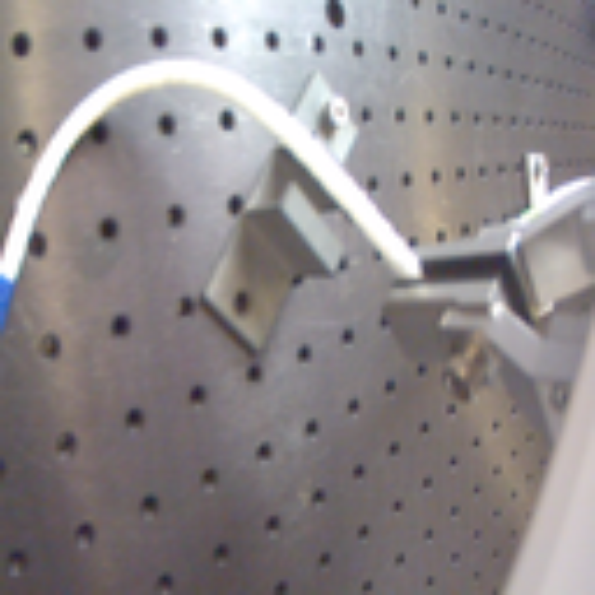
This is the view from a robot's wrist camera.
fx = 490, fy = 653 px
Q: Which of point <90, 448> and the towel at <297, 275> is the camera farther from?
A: No towel in view.
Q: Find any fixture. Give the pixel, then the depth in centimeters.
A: <267, 257>, 19.0 centimeters
